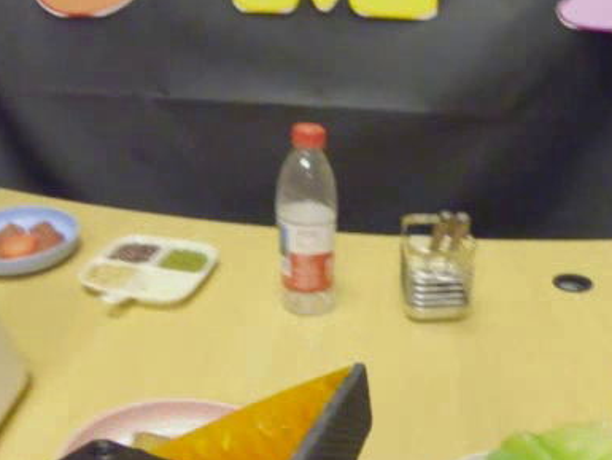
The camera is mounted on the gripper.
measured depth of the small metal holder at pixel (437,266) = 552 mm
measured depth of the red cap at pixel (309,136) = 510 mm
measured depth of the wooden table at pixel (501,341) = 505 mm
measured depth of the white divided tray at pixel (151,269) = 644 mm
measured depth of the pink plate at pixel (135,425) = 371 mm
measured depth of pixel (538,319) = 536 mm
